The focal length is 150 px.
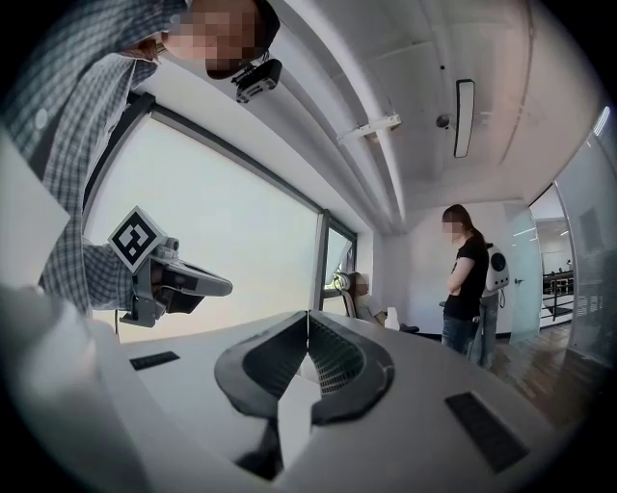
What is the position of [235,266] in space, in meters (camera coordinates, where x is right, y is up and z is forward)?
(-0.491, -0.150, 0.904)

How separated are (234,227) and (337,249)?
153.3 cm

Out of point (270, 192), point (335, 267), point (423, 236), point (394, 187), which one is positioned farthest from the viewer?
point (423, 236)

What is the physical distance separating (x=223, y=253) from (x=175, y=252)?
0.715m

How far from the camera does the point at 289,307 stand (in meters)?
1.213

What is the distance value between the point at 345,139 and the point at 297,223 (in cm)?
82.1

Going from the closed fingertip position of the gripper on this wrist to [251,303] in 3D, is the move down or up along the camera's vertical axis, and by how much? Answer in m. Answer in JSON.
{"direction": "down", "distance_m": 0.374}

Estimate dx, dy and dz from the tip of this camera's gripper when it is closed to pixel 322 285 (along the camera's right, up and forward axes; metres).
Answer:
(0.131, -0.361, 1.301)

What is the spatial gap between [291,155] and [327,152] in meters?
0.396

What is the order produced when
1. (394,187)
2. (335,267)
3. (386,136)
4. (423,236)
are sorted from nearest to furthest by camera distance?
(386,136), (394,187), (335,267), (423,236)

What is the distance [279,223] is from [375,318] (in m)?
1.177

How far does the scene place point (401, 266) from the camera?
2609mm

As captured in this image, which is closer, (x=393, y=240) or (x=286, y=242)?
(x=286, y=242)

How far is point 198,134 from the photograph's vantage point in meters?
0.628

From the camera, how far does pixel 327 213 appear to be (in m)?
1.577

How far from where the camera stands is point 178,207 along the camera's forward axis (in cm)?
64.9

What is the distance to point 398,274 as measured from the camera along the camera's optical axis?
2599 millimetres

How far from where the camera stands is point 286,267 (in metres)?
1.236

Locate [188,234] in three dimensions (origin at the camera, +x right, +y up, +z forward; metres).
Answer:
(-0.689, 0.052, 0.691)

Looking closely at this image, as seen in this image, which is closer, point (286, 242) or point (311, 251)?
point (286, 242)

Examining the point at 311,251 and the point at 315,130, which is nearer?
the point at 315,130

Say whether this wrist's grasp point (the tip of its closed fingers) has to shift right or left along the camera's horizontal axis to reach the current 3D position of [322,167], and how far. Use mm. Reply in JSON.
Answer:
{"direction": "right", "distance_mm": 105}

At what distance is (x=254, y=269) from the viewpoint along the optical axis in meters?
1.006

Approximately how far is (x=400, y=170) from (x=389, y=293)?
233.1 cm

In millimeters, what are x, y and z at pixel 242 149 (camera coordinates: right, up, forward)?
(-458, 639, 844)

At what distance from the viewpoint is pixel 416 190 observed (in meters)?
2.736

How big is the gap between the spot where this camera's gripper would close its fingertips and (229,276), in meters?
0.927
